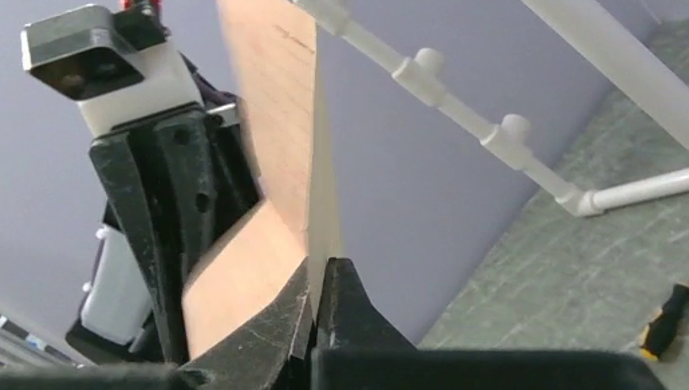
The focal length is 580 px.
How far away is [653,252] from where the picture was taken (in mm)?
654

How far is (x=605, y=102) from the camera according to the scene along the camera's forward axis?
935 millimetres

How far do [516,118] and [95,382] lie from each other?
771 millimetres

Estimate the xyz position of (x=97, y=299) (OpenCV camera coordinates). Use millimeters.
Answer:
(-230, 97, 542)

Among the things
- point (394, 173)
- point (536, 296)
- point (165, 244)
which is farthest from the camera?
point (394, 173)

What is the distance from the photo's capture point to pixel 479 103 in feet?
3.030

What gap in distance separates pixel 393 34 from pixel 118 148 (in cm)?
66.2

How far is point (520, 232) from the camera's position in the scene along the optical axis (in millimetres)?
913

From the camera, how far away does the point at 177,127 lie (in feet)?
0.938

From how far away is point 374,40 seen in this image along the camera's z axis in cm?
70.6

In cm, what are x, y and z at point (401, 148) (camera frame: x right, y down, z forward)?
(9.0, -7.4, 91.8)

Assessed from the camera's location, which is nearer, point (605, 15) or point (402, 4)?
point (605, 15)

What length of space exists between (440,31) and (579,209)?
33.9 centimetres

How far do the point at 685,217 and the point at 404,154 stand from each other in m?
0.410

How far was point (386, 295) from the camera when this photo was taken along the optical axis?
0.966 m

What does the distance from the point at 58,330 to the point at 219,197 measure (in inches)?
31.17

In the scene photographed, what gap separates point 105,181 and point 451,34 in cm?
71.1

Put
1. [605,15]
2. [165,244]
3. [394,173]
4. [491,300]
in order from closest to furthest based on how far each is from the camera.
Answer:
1. [165,244]
2. [605,15]
3. [491,300]
4. [394,173]

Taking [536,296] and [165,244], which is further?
[536,296]

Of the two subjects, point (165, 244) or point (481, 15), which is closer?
point (165, 244)

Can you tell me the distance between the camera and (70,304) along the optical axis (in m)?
0.933

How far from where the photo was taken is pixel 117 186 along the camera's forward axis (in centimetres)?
28.8

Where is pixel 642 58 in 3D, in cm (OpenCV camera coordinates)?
(16.6, -7.6, 31.9)
